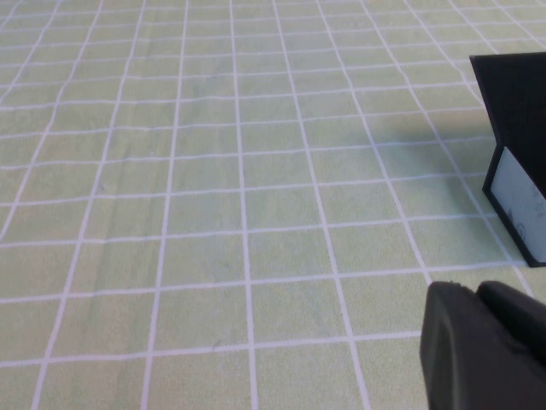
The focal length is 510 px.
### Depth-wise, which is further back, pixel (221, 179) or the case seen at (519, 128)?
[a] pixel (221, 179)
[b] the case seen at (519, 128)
a

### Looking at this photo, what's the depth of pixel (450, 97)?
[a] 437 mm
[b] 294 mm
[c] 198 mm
a

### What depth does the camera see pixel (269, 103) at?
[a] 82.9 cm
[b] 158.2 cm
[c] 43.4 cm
c

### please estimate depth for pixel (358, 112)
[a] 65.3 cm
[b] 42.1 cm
b

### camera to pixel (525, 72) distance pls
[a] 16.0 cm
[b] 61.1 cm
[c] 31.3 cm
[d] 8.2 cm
c

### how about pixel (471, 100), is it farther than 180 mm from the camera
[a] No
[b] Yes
b

